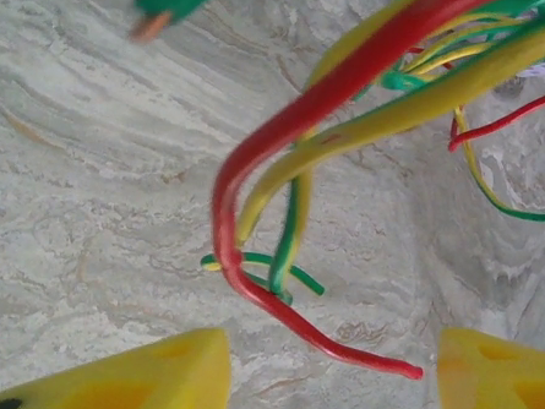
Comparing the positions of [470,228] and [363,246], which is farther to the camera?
[470,228]

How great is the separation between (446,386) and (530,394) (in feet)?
0.067

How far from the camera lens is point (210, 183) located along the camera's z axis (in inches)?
9.09

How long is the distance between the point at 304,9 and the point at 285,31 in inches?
0.85

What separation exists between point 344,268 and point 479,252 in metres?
0.184

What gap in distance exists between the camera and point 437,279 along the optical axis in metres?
0.368

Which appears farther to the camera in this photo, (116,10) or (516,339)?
(516,339)

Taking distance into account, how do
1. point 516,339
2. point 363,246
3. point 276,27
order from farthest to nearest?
point 516,339 → point 363,246 → point 276,27

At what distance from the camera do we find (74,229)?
19.2 cm

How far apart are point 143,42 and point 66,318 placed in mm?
115

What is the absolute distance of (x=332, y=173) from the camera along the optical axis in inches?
11.26

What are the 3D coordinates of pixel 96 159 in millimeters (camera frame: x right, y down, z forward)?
(-69, -18, 197)

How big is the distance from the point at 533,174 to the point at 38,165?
1.600 feet

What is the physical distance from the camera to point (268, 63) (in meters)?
0.252

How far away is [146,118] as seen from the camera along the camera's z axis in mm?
209

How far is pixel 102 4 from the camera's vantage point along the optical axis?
19.6 cm

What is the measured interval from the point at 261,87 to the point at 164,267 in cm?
10.2

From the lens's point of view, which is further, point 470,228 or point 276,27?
point 470,228

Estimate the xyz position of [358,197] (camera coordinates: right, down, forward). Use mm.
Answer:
(55, -4, 302)

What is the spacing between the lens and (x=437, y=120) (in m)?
0.366

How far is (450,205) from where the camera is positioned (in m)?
0.379

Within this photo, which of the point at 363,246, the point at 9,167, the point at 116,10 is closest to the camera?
the point at 9,167

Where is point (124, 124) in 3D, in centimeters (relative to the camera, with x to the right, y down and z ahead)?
(-6.1, -3.3, 20.4)
